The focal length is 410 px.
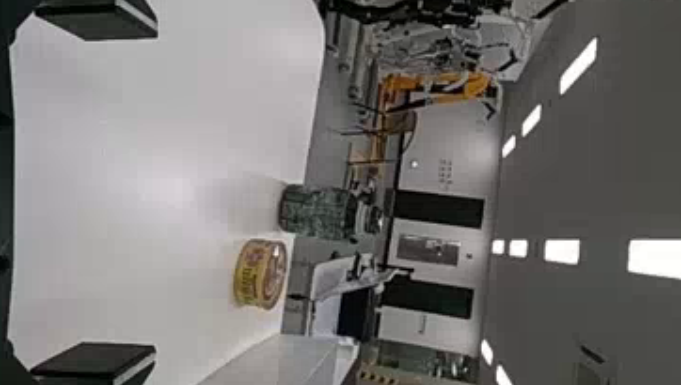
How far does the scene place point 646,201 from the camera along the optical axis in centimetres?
317.8

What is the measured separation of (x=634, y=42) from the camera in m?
3.736

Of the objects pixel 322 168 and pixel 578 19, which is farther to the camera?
pixel 578 19

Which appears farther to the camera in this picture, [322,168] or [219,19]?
[322,168]

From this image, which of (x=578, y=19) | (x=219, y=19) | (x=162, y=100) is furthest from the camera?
(x=578, y=19)

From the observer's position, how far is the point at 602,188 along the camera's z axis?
4.042m

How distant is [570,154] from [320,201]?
553.6 cm

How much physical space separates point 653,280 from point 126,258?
3.692 metres

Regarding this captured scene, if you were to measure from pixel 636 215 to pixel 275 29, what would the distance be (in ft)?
12.626

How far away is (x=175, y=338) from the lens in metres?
0.339

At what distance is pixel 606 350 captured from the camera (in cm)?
349.4

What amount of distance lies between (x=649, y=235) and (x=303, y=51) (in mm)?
3568

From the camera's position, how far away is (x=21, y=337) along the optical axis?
207mm

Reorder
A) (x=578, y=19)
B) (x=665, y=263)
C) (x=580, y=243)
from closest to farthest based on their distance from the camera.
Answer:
(x=665, y=263)
(x=580, y=243)
(x=578, y=19)

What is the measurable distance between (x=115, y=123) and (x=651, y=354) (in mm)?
3711

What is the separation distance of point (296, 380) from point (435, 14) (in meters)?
3.071

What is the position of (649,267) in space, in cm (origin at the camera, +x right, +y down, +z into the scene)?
(234.5, 57.2, 296.9)

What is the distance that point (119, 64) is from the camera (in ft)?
0.819

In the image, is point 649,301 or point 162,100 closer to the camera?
point 162,100

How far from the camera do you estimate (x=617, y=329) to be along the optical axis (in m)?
3.348

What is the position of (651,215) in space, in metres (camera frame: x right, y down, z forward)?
(2.440, 0.177, 3.071)

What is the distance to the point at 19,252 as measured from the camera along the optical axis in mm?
202

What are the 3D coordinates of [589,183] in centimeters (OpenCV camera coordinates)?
(279.0, -10.6, 442.7)
